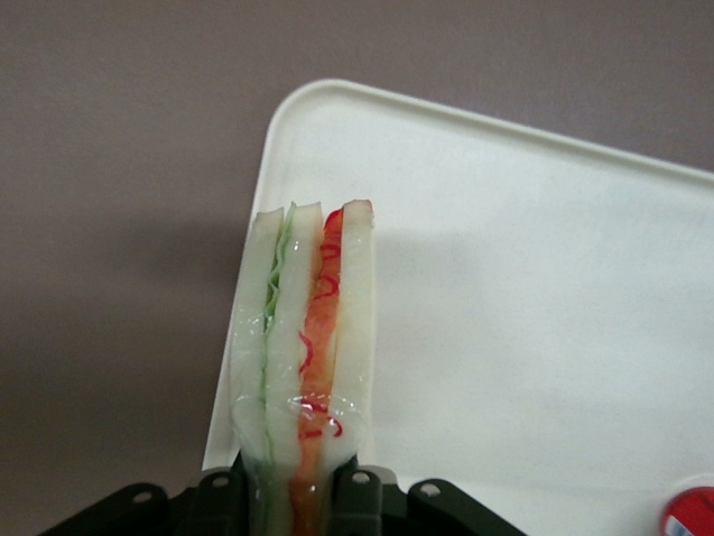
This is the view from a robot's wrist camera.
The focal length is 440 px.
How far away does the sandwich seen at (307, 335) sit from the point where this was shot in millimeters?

121 mm

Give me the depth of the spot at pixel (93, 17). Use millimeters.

231 mm

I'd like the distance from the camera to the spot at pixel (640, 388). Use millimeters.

242 mm

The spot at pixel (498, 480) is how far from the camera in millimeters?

255 mm

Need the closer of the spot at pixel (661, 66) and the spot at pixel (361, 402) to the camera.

The spot at pixel (361, 402)

